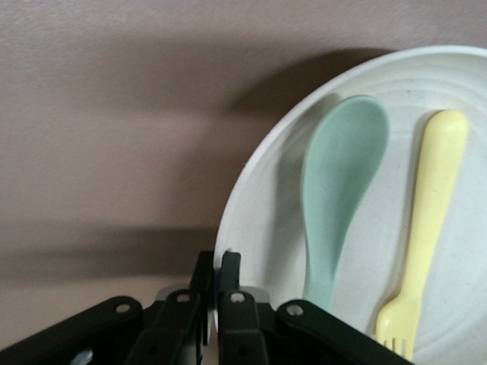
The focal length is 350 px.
closer to camera: the fork at <444, 140> or the plate at <472, 316>?
A: the plate B: the fork
Answer: B
The spoon at <349, 140>, length end to end?
A: 8.1 cm B: 5.4 cm C: 12.2 cm D: 3.6 cm
Answer: A
